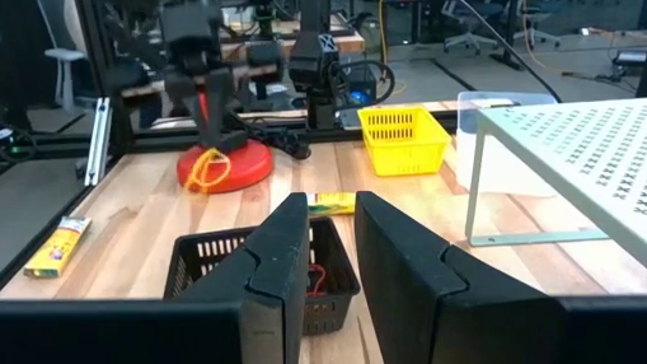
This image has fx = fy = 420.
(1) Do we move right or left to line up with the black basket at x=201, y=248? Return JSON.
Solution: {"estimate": "left"}
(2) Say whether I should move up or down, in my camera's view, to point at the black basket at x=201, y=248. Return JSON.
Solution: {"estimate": "down"}
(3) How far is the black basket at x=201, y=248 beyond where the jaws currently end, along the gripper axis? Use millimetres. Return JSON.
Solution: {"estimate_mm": 247}
